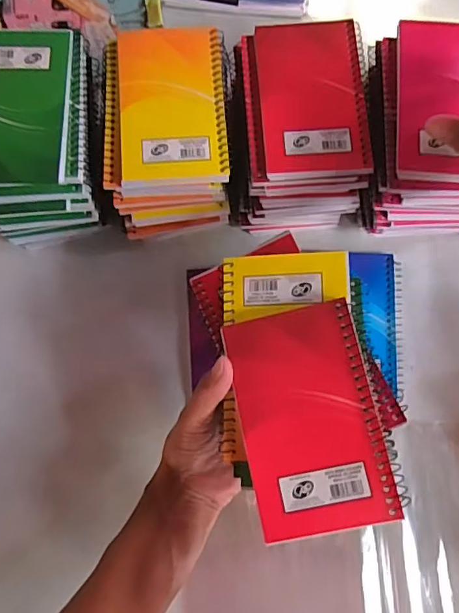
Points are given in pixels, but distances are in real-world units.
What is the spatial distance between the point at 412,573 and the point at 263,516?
0.612 feet

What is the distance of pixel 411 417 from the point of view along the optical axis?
16.51 inches

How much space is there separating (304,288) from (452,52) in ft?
0.752

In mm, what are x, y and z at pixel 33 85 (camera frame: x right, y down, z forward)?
(-152, -171, 384)

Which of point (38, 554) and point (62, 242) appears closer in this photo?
point (38, 554)

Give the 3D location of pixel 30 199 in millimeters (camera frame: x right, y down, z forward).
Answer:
(-156, -84, 389)

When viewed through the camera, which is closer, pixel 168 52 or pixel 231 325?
pixel 231 325

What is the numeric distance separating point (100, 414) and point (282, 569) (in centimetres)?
19.4

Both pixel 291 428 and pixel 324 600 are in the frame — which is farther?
pixel 324 600

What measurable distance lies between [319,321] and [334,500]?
0.104 m

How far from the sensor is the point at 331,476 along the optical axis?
28.8 centimetres

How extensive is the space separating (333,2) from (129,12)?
214mm

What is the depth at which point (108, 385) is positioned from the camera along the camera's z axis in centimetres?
43.0

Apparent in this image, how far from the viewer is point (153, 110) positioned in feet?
1.266

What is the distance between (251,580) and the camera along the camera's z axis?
390mm

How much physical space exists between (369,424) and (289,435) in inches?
1.86

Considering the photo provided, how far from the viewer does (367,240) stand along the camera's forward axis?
18.01 inches

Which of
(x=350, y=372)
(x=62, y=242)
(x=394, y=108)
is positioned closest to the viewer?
(x=350, y=372)

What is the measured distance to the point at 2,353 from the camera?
0.438 m

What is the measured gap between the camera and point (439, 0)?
531mm

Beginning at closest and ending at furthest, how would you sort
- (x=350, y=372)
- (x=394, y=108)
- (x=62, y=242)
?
1. (x=350, y=372)
2. (x=394, y=108)
3. (x=62, y=242)

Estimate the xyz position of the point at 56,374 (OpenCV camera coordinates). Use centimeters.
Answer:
(-15.0, 5.8, 43.1)

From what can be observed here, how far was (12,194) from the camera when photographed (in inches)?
15.27
